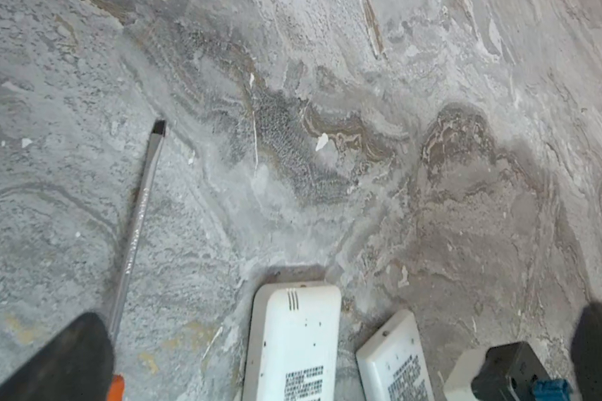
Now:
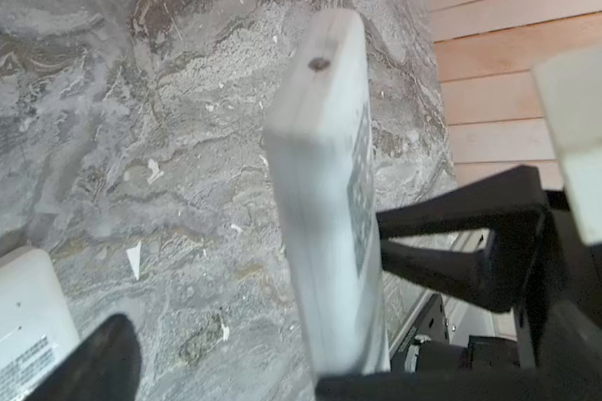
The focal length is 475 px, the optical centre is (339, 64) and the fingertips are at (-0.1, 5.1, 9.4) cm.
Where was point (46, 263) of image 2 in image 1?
[338, 304]
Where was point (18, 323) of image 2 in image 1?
[314, 340]
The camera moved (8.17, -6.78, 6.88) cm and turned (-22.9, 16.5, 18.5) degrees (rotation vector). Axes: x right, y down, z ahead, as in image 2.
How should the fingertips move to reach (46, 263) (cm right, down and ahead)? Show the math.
Same point in image 1: (338, 304)
Lens distortion: small
With the camera's turn undone = (338, 304) rotated by (22.9, -16.5, -18.5) degrees = (248, 111)
Shift in x = 248 − 46 = 202 px
Pixels from centre = 248 − 339 = -91 px
Depth = (focal length × move right − pixels from centre × move ahead) / shift = (475 × 8.17 − (-91) × 6.88) / 202 = (3880.75 − (-626.08)) / 202 = 4506.83 / 202 = 22.3 cm
Right of the camera ≈ -13.7 cm
Down from the camera ≈ 8.8 cm
From the fingertips = (right, down, depth) − fingertips = (-13.7, 8.8, 22.3) − (-0.1, 5.1, 9.4) = (-13.6, 3.7, 12.9) cm
Between the fingers? no
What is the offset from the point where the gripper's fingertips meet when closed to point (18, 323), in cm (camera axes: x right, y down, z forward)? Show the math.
Same point in image 1: (314, 340)
Lens distortion: small
With the camera's turn undone = (314, 340) rotated by (22.9, -16.5, -18.5) degrees = (238, 146)
Shift in x = 238 − 18 = 220 px
Pixels from centre = 238 − 339 = -101 px
Depth = (focal length × move right − pixels from centre × move ahead) / shift = (475 × 8.17 − (-101) × 6.88) / 220 = (3880.75 − (-694.88)) / 220 = 4575.63 / 220 = 20.8 cm
Right of the camera ≈ -14.1 cm
Down from the camera ≈ 10.6 cm
From the fingertips = (right, down, depth) − fingertips = (-14.1, 10.6, 20.8) − (-0.1, 5.1, 9.4) = (-14.0, 5.5, 11.4) cm
Between the fingers? no
